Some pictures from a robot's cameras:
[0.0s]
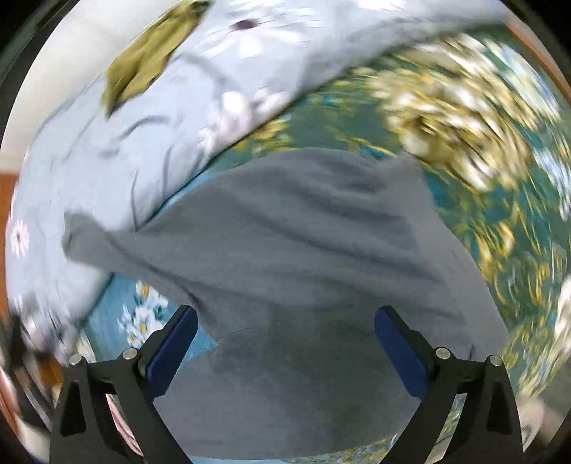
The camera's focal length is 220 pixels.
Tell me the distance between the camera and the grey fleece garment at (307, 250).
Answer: The grey fleece garment at (307, 250) sits about 22 centimetres away.
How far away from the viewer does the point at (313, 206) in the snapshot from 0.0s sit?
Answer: About 22 centimetres from the camera.
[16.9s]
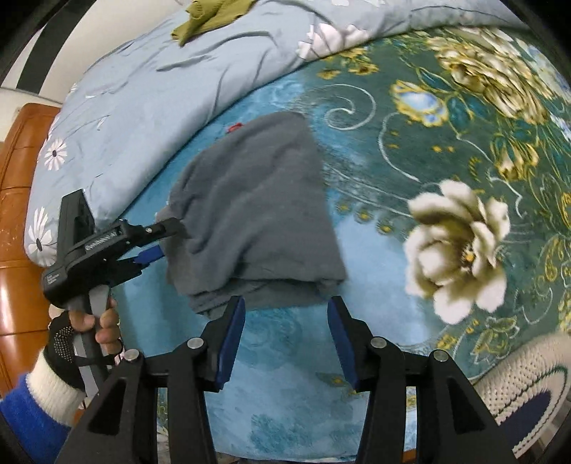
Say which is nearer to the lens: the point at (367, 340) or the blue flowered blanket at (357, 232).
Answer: Pretty sure it's the point at (367, 340).
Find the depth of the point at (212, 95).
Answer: Close to 28 centimetres.
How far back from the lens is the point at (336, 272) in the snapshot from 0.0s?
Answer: Roughly 21 centimetres from the viewpoint.
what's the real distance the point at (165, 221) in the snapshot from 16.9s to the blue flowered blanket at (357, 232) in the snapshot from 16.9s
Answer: Estimated: 22 centimetres.
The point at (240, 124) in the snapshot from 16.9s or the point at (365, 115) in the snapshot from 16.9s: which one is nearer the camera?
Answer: The point at (365, 115) in the snapshot from 16.9s sits closer.
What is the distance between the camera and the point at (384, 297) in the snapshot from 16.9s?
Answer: It's 21 centimetres away.
